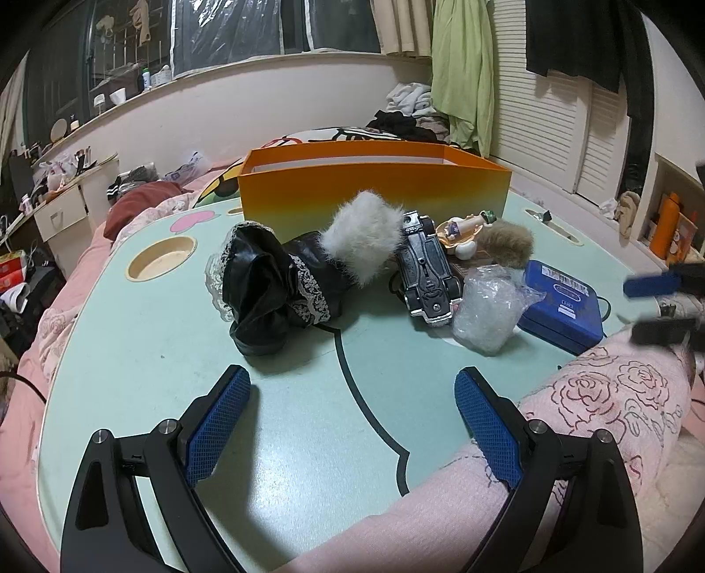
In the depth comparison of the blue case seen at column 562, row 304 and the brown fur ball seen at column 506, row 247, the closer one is the blue case.
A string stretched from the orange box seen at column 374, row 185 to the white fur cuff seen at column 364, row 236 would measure 7.3 centimetres.
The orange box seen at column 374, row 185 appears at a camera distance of 18.7 centimetres.
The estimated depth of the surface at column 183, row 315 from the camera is 15.4 centimetres.
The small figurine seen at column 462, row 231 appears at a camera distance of 16.0 centimetres.
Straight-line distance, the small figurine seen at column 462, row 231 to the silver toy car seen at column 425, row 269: 4.3 centimetres.
